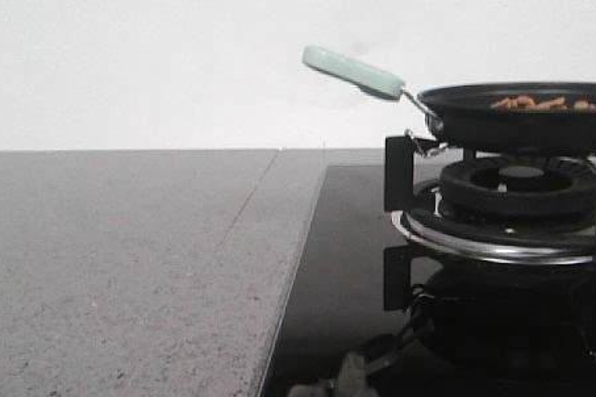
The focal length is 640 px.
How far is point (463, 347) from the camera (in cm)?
30.2
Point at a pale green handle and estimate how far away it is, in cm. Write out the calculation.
Position in the image: (379, 82)
Edge pixels: (304, 52), (402, 92)
Span in the image = √((402 - 304)² + (92 - 52)²) = 106 px
True span ≈ 6.3 cm
Distance = focal length × true span / span in the image = 640 × 6.3 / 106 = 38.0 cm
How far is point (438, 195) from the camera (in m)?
0.443
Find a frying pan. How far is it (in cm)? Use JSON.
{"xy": [461, 115], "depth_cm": 37.3}
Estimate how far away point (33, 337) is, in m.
0.330
